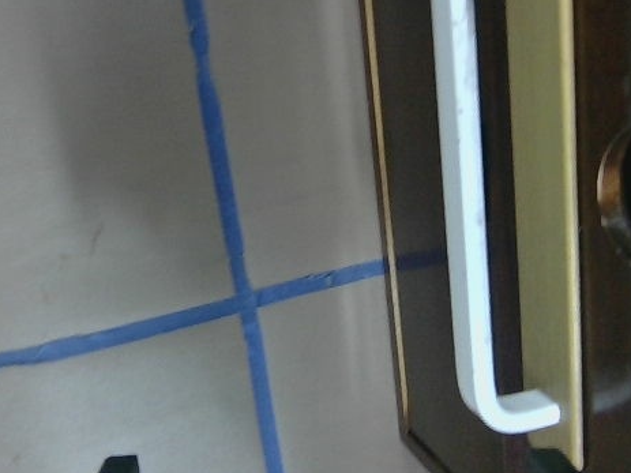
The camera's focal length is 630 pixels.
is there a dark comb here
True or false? false
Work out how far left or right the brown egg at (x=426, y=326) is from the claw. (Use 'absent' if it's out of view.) absent
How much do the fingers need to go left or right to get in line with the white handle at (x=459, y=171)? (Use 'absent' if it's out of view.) 4.8 cm to the right
